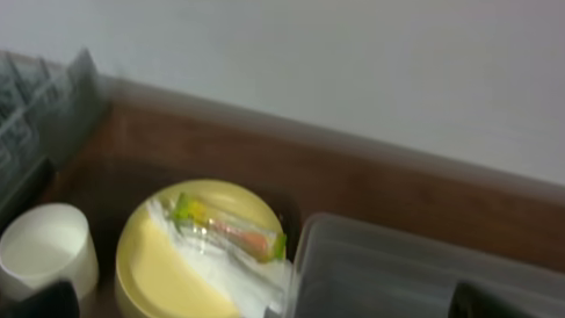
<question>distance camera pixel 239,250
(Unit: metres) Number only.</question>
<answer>0.433</answer>
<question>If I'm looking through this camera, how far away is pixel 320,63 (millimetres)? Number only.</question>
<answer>529</answer>
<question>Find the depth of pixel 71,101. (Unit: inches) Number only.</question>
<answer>19.9</answer>
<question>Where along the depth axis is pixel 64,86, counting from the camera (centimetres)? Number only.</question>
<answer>48.7</answer>
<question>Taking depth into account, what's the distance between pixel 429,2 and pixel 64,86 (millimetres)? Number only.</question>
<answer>470</answer>
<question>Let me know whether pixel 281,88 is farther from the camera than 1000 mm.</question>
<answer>no</answer>
